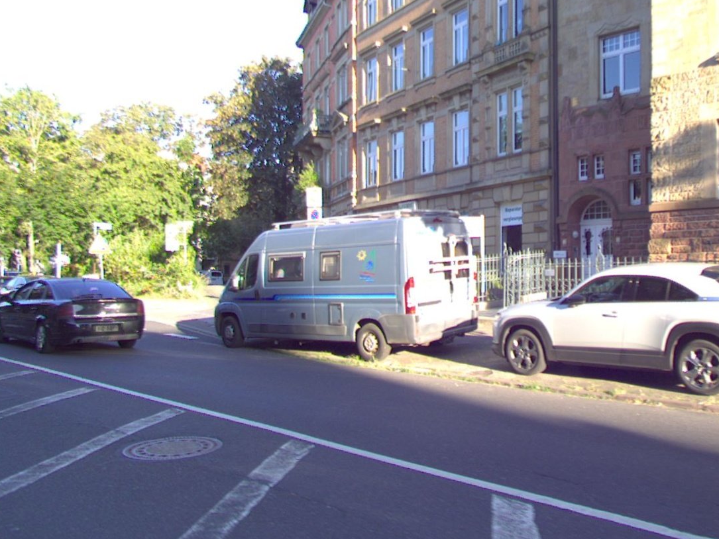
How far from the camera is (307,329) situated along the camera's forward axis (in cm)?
1267

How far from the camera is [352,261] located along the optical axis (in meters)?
11.8

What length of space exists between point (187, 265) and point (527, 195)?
17.9 meters

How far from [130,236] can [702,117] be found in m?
30.9

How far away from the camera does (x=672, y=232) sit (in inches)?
631

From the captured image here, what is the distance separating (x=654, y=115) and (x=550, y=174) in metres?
4.85

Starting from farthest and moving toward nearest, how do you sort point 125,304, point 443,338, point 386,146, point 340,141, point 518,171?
point 340,141
point 386,146
point 518,171
point 125,304
point 443,338

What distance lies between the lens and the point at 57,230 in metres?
33.2

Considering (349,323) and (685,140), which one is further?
(685,140)

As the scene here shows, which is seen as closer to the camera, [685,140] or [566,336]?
[566,336]

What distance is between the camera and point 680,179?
15.9m

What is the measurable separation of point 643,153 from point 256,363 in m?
13.2

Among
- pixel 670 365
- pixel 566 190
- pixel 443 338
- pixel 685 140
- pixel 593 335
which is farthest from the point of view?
pixel 566 190

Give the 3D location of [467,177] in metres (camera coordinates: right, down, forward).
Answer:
(4.17, -3.43, 24.95)

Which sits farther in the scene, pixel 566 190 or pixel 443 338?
pixel 566 190

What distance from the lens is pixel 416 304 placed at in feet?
36.1

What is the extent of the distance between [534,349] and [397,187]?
20.7m

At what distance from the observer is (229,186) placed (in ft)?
157

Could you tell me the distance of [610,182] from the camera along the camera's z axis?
63.1 feet

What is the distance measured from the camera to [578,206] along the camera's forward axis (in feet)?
67.3

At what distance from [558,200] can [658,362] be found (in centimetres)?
1356

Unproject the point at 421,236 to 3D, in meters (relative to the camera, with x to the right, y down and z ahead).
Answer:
(1.09, -0.55, 11.26)

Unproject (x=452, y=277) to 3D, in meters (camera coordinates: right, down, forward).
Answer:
(1.68, 0.14, 11.67)
